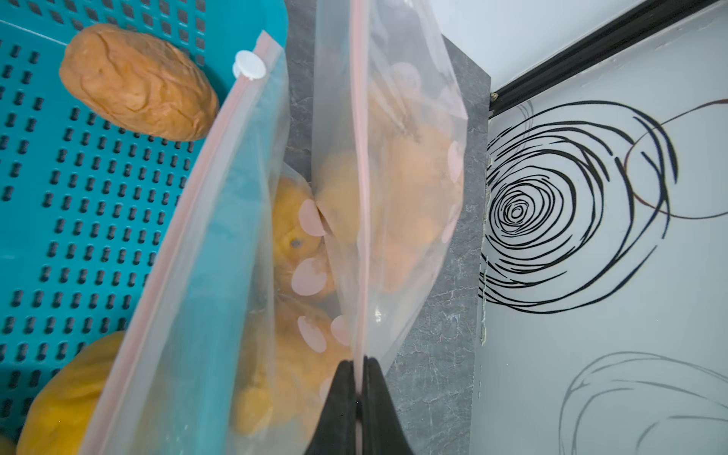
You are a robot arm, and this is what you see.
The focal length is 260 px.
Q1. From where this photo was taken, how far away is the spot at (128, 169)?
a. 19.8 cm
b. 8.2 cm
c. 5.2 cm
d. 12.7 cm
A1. a

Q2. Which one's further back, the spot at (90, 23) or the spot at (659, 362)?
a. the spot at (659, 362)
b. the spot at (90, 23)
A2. a

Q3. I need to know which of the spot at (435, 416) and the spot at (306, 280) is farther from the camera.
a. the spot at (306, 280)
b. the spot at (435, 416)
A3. b

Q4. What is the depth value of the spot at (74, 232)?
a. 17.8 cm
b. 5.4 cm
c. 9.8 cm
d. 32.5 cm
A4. a

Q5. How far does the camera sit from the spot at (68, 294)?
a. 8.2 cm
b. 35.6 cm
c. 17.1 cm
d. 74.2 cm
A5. c

